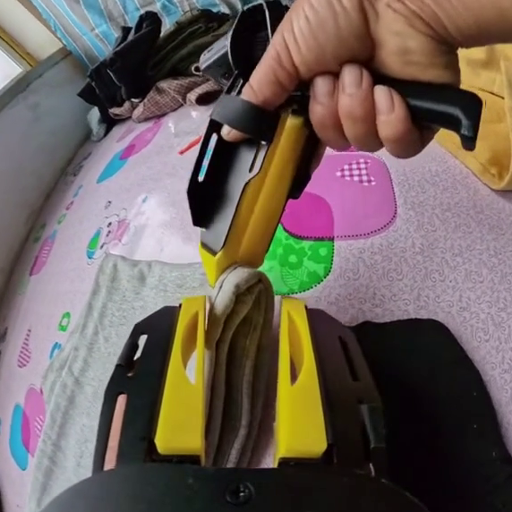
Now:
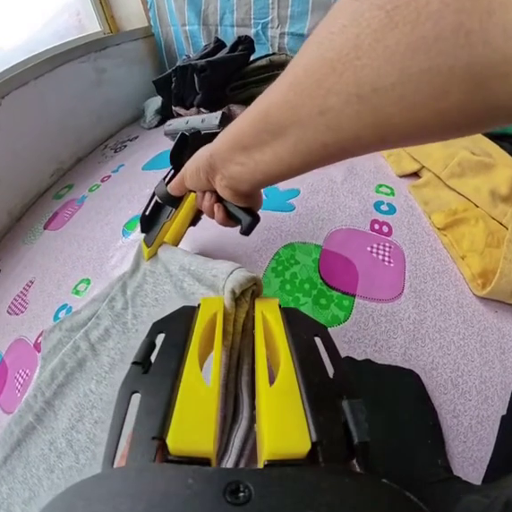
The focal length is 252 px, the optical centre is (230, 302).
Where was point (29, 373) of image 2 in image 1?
[42, 419]
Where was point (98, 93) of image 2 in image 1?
[40, 128]
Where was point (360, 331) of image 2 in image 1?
[349, 284]
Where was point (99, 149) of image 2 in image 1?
[62, 178]
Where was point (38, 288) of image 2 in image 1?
[35, 335]
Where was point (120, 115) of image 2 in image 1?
[71, 139]
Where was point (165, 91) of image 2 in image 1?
[95, 99]
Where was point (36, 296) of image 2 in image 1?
[35, 343]
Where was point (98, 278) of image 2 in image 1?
[75, 309]
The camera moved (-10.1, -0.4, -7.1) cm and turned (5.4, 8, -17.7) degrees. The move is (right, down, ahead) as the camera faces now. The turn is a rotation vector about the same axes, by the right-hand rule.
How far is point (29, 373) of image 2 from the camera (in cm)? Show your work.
Same point in image 1: (42, 419)
Lens distortion: too large to triangulate
Depth by eye ≈ 39.6 cm
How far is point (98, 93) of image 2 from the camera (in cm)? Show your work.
Same point in image 1: (40, 128)
Lens distortion: too large to triangulate
Depth by eye ≈ 87.5 cm
